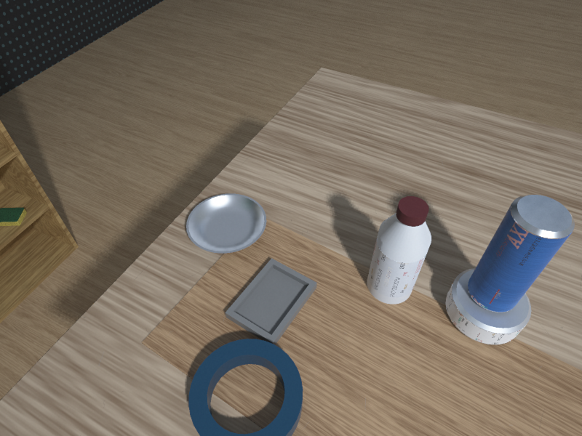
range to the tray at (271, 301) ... 20 in
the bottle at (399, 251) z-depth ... 17 in
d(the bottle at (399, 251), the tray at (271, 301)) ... 7 in
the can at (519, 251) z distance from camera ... 15 in
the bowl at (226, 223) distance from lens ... 23 in
